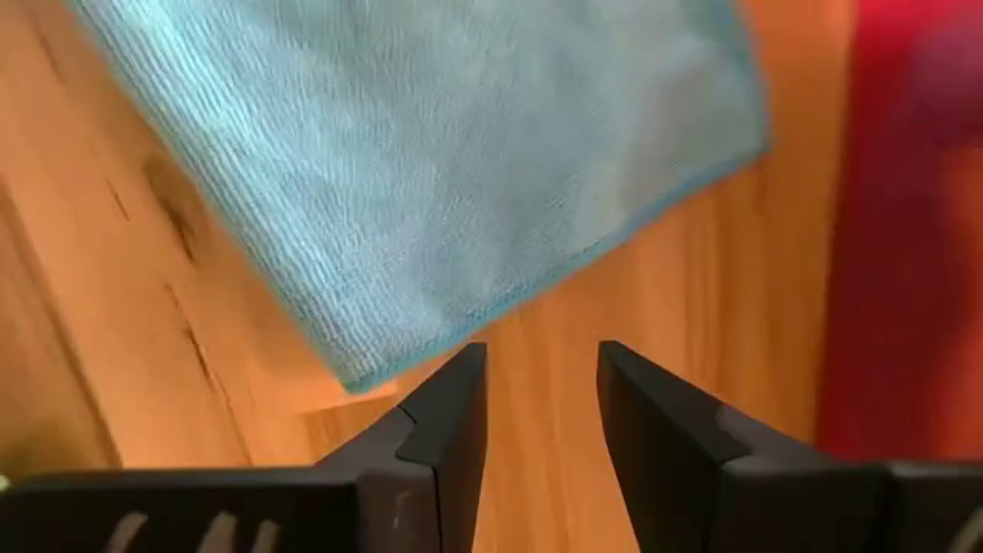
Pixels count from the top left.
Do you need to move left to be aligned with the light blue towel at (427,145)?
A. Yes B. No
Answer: A
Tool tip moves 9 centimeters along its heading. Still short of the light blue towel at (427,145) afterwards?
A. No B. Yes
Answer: A
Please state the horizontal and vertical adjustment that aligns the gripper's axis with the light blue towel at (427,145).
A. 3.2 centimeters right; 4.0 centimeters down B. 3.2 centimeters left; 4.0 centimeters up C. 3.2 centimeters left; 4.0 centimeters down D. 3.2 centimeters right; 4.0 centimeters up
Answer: B
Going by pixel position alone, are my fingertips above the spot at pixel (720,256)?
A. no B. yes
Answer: A
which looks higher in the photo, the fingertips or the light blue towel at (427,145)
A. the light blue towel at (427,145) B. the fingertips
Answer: A
